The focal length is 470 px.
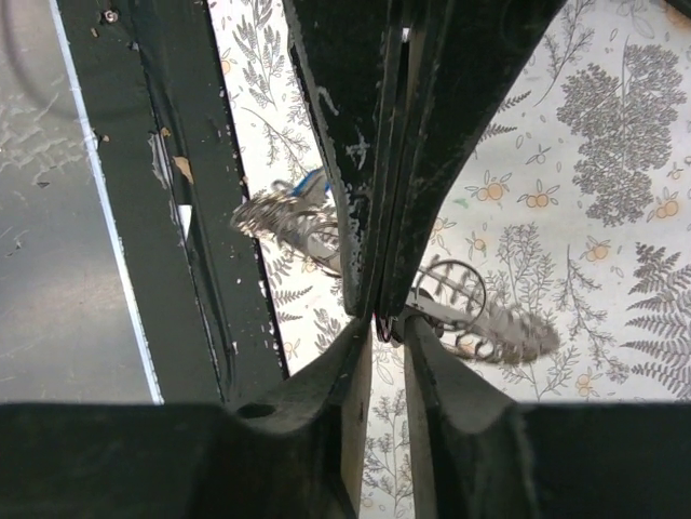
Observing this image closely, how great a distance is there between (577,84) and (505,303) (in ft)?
0.571

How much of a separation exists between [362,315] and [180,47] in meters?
0.349

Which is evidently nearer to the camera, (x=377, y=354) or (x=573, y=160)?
(x=573, y=160)

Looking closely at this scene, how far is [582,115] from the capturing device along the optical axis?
13.14 inches

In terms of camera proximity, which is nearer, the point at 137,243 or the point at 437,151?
the point at 437,151

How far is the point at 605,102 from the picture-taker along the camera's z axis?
0.329 meters

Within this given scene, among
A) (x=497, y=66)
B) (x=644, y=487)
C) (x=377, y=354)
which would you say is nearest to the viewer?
(x=644, y=487)

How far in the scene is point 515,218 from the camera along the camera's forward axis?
1.166 feet

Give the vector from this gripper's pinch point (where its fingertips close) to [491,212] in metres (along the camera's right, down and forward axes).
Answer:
(0.102, -0.057, 0.210)

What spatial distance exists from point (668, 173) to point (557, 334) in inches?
5.83

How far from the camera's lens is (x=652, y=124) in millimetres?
324

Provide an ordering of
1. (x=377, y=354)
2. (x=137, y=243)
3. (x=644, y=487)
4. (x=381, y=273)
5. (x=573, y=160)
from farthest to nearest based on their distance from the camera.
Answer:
(x=137, y=243) → (x=377, y=354) → (x=573, y=160) → (x=381, y=273) → (x=644, y=487)

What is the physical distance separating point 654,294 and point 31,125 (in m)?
0.535

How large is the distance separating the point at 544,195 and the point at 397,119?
29.7cm

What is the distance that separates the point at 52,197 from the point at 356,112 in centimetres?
43.3

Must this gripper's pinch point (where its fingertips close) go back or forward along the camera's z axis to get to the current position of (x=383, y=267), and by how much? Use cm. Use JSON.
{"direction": "back", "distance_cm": 3.6}

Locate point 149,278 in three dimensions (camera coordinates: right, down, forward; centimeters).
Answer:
(-17.0, 1.7, 42.5)

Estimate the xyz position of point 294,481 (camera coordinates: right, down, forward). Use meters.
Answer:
(-0.006, 0.025, 0.052)

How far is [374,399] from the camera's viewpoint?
0.402 m

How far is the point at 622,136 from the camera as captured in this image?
1.083ft

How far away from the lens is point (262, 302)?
1.341 feet

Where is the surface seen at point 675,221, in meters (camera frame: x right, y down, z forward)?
(0.251, -0.029, 0.331)

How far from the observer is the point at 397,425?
1.319 feet

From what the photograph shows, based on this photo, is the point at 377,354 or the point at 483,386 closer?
the point at 483,386

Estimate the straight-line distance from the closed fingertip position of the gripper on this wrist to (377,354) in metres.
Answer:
0.254

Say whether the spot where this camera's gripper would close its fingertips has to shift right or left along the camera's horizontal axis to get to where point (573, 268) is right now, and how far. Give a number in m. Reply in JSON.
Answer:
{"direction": "right", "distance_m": 0.166}

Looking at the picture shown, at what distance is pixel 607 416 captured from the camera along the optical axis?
0.031 meters
